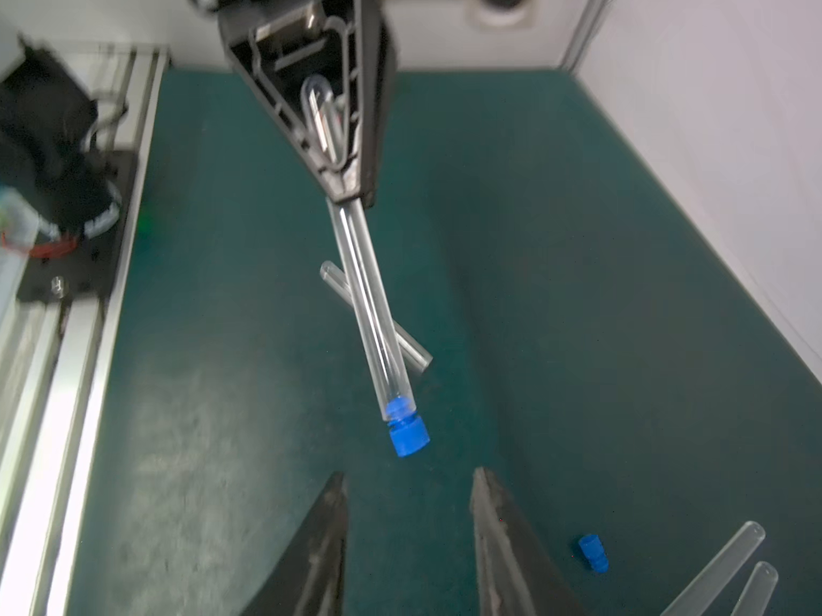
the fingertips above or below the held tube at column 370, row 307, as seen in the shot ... below
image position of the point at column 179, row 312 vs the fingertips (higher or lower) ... higher
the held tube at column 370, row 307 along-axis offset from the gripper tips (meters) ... 0.07
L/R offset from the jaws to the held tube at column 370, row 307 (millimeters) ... left by 16
